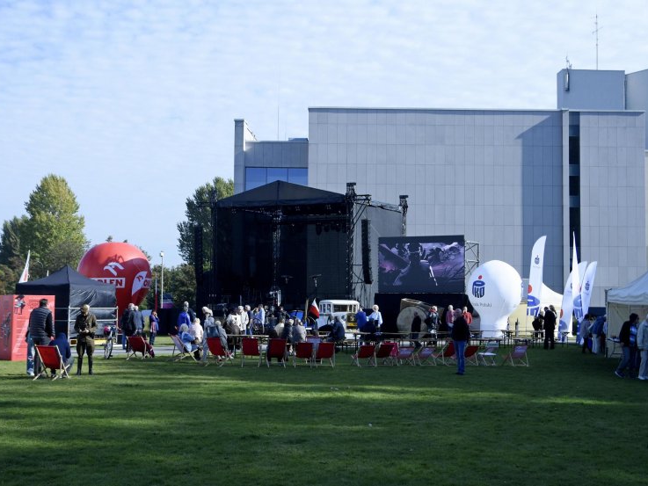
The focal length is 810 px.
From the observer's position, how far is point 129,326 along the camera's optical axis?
23.5 m

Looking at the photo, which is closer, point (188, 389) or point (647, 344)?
point (188, 389)

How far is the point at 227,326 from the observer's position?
73.4ft

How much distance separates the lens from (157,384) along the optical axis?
601 inches

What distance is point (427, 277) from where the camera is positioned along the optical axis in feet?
106

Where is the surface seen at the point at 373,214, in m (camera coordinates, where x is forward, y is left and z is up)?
(38.08, -2.32, 1.33)

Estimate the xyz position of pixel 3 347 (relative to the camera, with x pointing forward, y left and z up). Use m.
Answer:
(21.34, 8.37, -2.73)

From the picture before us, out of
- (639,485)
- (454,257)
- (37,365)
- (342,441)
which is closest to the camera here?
(639,485)

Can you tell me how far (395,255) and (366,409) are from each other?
21.3m

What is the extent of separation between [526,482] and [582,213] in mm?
46466

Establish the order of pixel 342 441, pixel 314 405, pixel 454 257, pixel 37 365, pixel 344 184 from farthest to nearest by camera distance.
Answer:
1. pixel 344 184
2. pixel 454 257
3. pixel 37 365
4. pixel 314 405
5. pixel 342 441

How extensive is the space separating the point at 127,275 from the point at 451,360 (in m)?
19.8

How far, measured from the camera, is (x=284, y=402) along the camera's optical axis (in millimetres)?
12724

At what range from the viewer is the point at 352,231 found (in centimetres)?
3570

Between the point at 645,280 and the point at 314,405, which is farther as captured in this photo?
the point at 645,280

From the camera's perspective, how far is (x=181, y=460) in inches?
318

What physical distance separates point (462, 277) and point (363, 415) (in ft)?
69.6

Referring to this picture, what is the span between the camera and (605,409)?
1226 cm

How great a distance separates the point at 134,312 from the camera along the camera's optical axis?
2377cm

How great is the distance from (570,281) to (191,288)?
136 ft

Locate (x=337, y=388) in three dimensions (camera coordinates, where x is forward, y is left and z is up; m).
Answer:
(14.65, -0.24, -2.64)

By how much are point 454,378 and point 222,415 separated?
23.1 feet

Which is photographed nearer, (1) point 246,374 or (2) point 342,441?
(2) point 342,441
